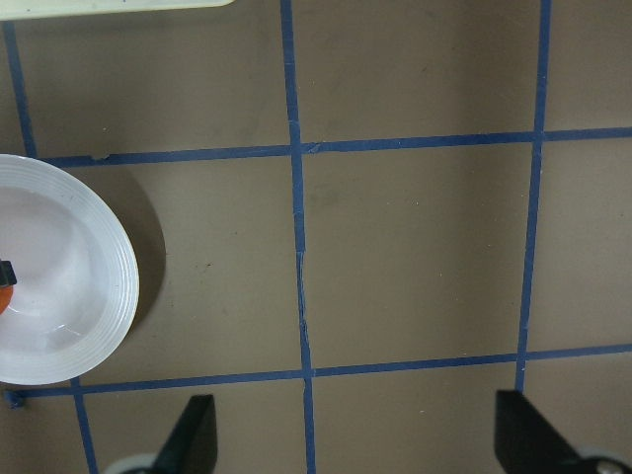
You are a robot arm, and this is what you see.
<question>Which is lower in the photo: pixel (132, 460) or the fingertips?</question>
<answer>Pixel (132, 460).</answer>
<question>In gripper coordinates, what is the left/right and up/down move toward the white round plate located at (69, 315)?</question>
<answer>261 millimeters to the left, 47 millimeters down.</answer>
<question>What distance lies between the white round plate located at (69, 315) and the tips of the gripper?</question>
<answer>395 millimeters.</answer>
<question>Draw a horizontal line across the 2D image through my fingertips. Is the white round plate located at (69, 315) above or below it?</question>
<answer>Above.</answer>
